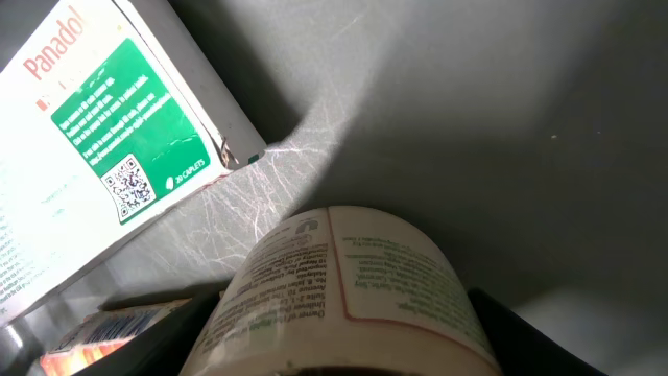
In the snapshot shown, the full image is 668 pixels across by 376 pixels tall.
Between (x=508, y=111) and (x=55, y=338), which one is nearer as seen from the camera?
(x=508, y=111)

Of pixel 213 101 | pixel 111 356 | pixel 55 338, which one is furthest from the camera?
pixel 55 338

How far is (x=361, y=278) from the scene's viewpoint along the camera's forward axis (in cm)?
6.6

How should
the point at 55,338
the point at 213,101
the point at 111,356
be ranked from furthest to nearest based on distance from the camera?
the point at 55,338, the point at 213,101, the point at 111,356

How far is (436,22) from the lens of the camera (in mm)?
82

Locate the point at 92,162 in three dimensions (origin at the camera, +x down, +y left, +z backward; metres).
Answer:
(-0.007, 0.063, -0.087)

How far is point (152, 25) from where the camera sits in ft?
0.247

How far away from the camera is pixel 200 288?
12.4 cm

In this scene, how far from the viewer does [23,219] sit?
9.7cm

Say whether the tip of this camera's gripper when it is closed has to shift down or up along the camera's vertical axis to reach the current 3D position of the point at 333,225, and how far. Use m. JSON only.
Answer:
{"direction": "up", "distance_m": 0.024}

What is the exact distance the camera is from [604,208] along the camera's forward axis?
0.090 meters

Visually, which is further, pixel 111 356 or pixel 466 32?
pixel 466 32

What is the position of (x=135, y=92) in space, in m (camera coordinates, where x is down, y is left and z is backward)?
(-0.022, 0.047, -0.079)

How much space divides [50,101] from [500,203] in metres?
0.121

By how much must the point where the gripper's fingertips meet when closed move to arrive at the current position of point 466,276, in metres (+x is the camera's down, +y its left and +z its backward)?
(-0.007, -0.041, -0.009)

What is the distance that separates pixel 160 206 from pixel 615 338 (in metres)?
0.136

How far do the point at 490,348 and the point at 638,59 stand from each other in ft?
0.244

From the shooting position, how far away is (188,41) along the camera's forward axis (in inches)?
3.37

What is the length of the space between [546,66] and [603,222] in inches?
1.80

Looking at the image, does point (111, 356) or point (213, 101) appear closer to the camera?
point (111, 356)

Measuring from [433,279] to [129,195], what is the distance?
0.078m

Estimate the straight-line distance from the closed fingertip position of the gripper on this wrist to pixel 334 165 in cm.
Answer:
4.1

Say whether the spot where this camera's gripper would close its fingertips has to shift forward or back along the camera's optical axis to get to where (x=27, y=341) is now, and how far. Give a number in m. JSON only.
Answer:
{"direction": "forward", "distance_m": 0.056}

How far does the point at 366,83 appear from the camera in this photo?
90 millimetres

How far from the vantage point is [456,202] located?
9.7cm

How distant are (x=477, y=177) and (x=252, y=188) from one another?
0.067m

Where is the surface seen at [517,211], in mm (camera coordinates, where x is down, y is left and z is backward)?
(7, -51, -95)
